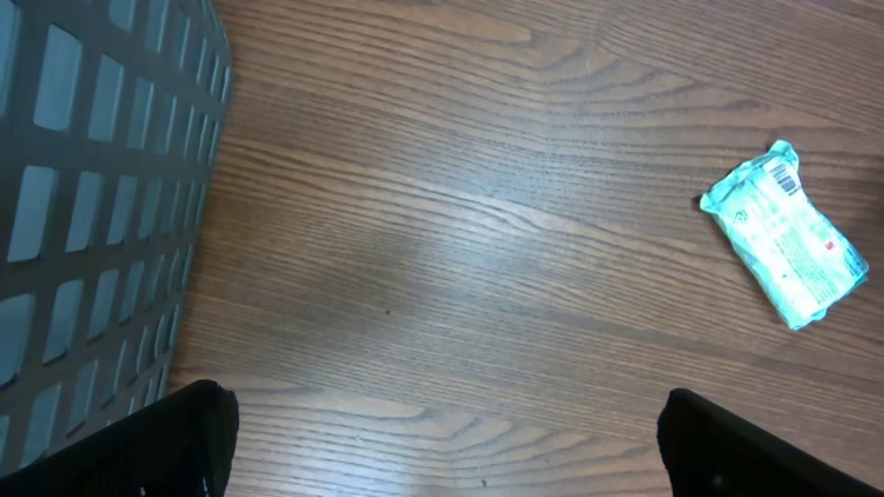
Q: How far should you strafe to line up with the teal packet?
A: right: 27.0 centimetres
Q: By how much should the gripper move forward to bring its tips level with the teal packet?
A: 22.6 centimetres
